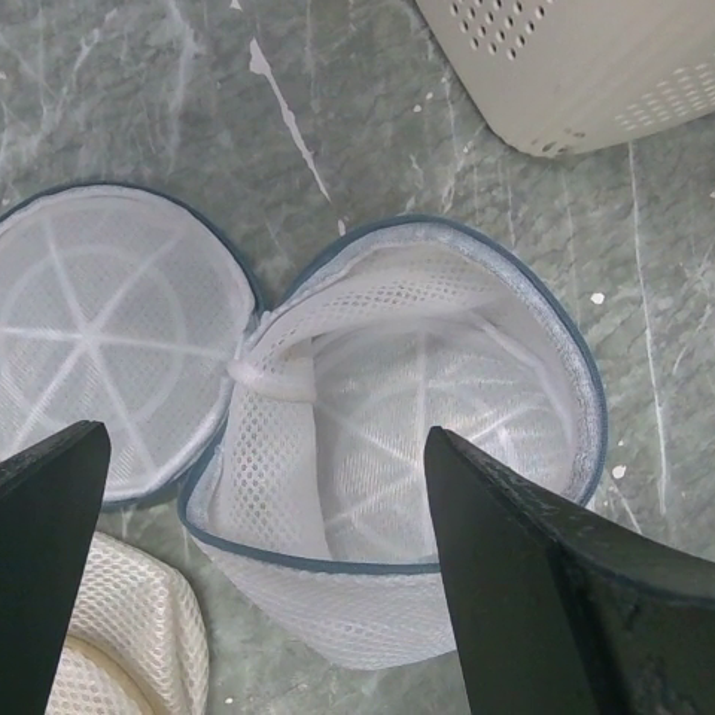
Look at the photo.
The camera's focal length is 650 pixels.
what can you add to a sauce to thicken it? a cornstarch slurry
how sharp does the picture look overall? a bit soft and grainy
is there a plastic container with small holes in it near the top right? yes, a beige one
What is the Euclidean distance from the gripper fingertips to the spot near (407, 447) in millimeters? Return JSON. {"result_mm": 192}
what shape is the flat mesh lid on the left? it's round, like a disc.
